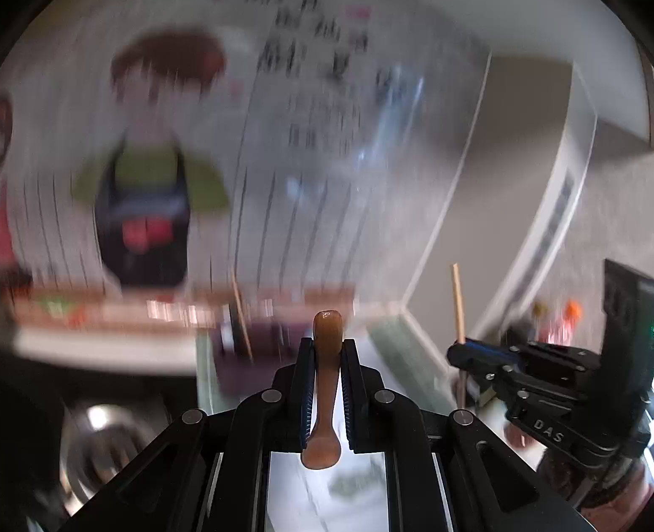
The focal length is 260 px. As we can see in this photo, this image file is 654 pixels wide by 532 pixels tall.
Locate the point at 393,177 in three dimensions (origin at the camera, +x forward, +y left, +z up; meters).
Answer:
(0.417, -0.114, 0.151)

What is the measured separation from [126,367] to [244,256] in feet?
0.967

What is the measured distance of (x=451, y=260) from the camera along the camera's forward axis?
0.475 metres

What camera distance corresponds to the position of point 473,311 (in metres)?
0.417

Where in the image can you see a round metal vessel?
[101, 446]

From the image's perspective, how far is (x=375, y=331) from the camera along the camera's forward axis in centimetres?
57.6

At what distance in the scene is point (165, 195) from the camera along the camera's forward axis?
1.000ft

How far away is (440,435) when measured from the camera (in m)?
0.061

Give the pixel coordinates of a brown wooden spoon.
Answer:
[325,396]

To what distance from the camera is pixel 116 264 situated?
1.051 ft

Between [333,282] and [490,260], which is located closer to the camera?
[490,260]

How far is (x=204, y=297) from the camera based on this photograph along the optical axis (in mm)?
417

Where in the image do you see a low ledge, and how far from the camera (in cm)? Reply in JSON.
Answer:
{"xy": [113, 311], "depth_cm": 35.2}

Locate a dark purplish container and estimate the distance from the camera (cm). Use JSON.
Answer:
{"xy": [257, 350], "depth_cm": 37.4}

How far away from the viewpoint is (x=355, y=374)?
0.302 ft

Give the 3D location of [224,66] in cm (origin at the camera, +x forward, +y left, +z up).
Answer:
(24.0, 12.9, 25.6)

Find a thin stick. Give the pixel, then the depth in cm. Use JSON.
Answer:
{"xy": [242, 320], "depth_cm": 36.9}

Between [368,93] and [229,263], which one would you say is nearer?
[368,93]

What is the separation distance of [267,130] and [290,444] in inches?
13.72

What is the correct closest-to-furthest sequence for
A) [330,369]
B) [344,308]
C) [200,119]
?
[330,369], [200,119], [344,308]

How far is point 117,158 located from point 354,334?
0.560m

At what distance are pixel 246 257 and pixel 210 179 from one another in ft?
0.461
